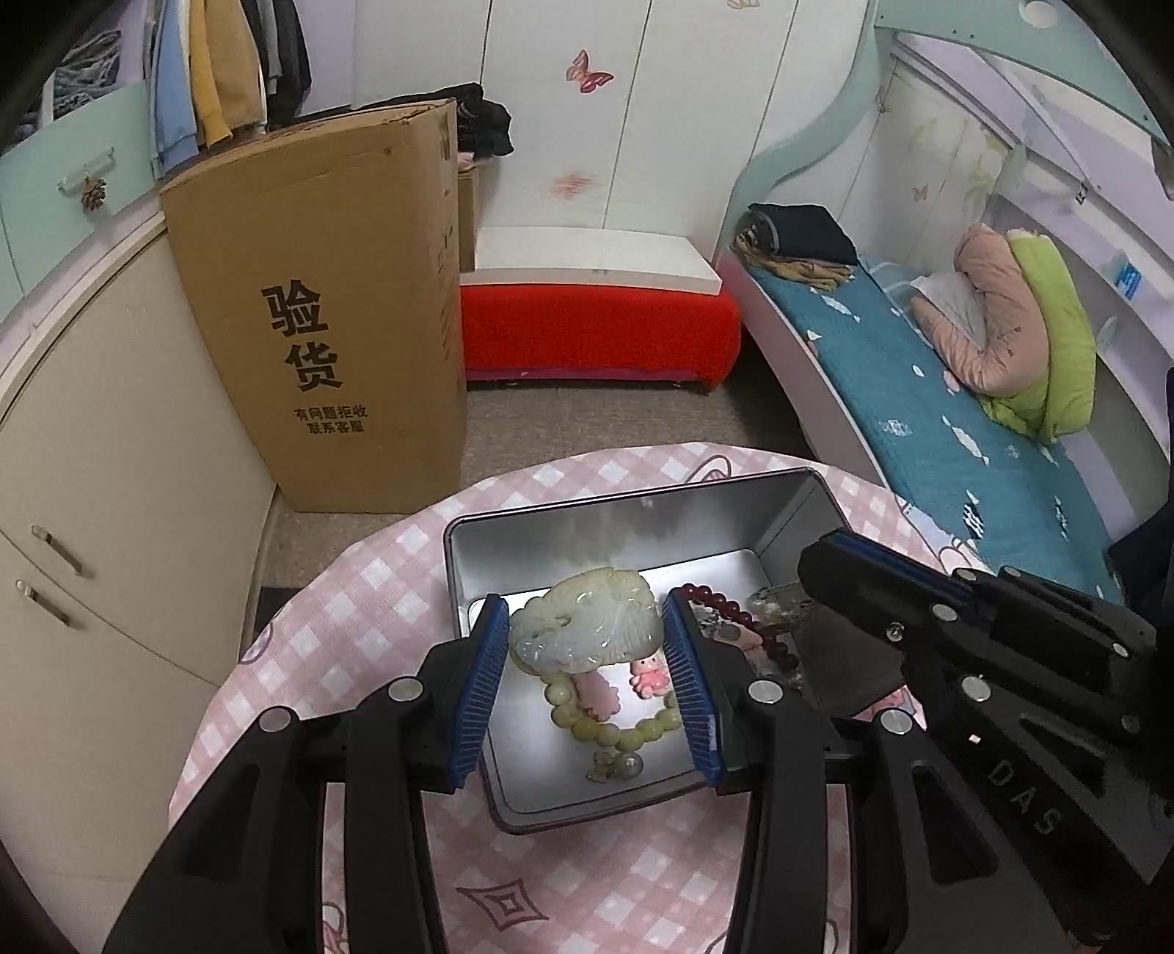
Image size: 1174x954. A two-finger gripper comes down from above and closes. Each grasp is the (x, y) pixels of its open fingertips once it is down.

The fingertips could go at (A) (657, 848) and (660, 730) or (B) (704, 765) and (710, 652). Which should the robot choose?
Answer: A

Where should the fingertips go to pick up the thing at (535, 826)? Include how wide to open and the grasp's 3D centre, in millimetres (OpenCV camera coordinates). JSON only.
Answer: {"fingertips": [[581, 848], [582, 754]], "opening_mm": 32, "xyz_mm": [-2, 95, 116]}

